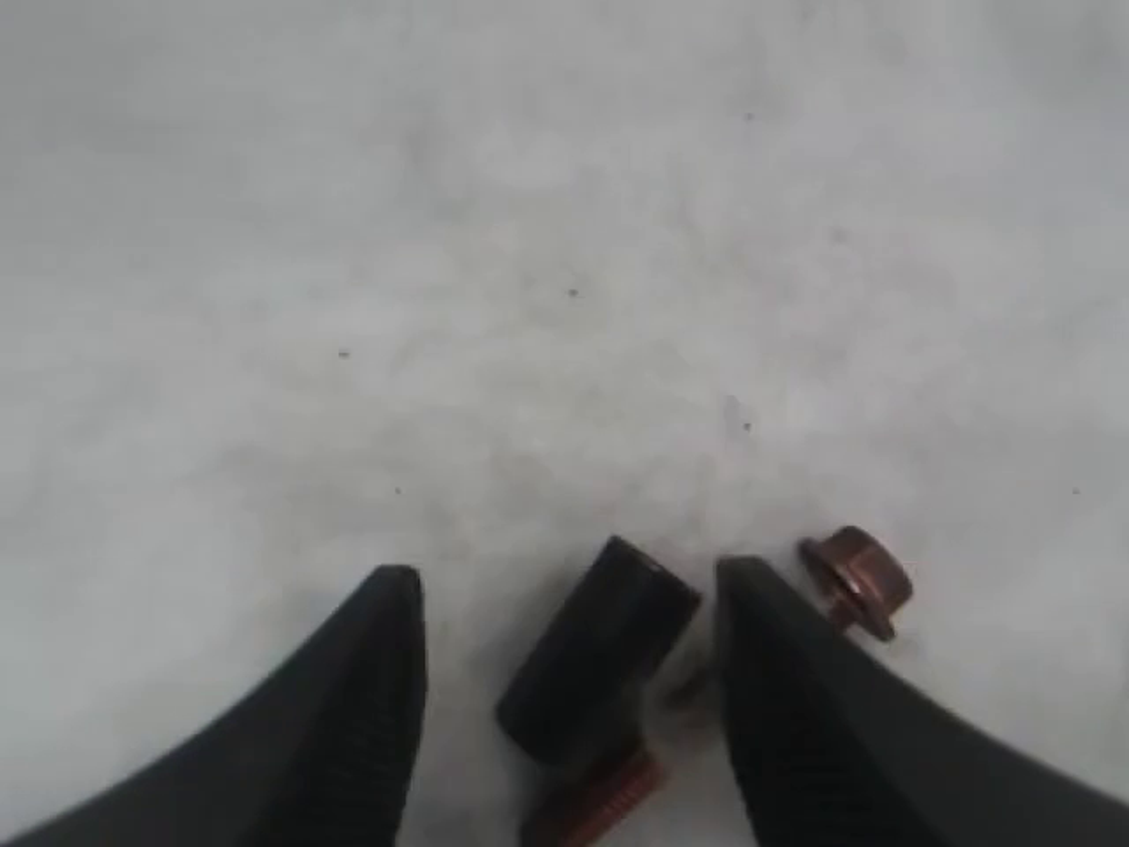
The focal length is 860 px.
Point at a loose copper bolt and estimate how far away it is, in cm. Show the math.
Location: (859, 577)
Edges: (835, 532), (891, 640)
Span in the image = √((891 - 835)² + (640 - 532)²) = 122 px
Physical span ≈ 1.9 cm
Distance from the camera = focal length × physical span / span in the image = 860 × 1.9 / 122 = 13.4 cm
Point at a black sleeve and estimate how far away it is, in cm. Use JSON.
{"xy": [600, 664], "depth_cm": 13.3}
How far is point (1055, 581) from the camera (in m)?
0.16
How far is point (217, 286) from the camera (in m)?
0.14
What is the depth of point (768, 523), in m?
0.15
